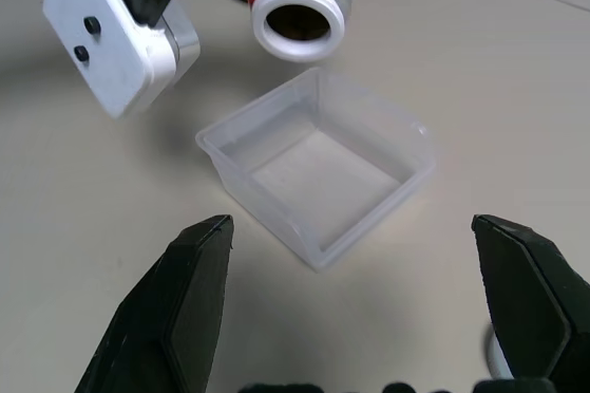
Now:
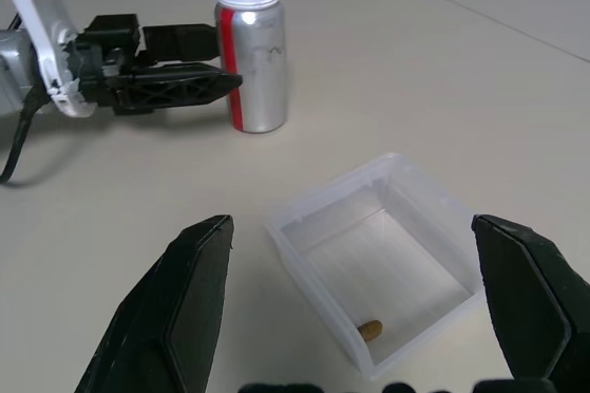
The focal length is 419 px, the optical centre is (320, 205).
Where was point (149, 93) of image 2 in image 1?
moved
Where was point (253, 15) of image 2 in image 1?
out of view
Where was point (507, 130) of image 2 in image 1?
[427, 41]
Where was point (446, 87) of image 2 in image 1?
[367, 9]
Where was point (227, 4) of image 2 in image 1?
out of view
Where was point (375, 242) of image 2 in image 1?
[312, 155]
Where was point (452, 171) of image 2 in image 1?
[379, 83]
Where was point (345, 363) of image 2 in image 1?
[296, 263]
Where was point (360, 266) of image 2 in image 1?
[300, 178]
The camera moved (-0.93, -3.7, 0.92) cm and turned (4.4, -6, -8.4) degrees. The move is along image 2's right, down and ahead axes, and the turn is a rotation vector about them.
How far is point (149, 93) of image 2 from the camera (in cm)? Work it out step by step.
Match in image 1: it moved, so can't triangulate
Estimated depth: about 31.0 cm
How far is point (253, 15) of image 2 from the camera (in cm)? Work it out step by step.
Match in image 1: out of view, so can't triangulate
Estimated depth: about 30.5 cm
